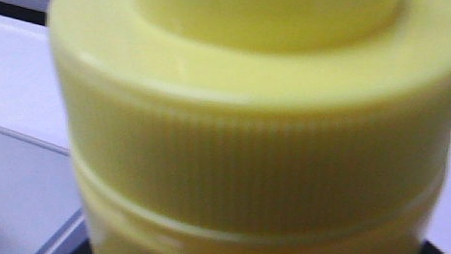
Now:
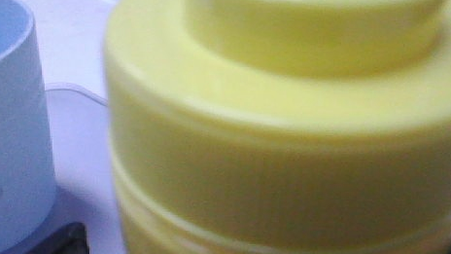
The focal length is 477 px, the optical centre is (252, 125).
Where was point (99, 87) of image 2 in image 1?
out of view
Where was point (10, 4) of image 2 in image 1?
out of view
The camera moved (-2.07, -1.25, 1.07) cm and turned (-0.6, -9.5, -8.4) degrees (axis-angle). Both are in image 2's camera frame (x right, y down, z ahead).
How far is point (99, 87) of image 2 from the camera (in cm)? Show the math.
Same point in image 1: out of view, so can't triangulate
Estimated depth ≈ 35.6 cm
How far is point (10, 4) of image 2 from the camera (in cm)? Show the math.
Same point in image 1: out of view, so can't triangulate
Estimated depth ≈ 17.9 cm
